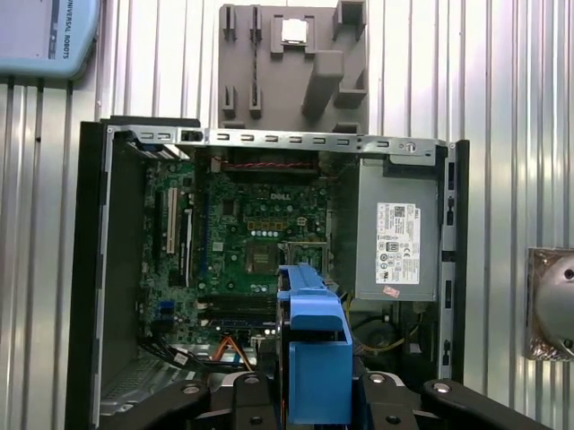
deeper object, pixel 120,152 vs the blue carrier at 313,357 - pixel 120,152
depth at the motherboard at 242,233 - 47.8 cm
Euclidean distance pixel 273,205 to the blue carrier at 313,357 - 36.7 cm
pixel 273,205 depth estimate - 48.0 cm
distance camera to pixel 489,22 - 52.3 cm
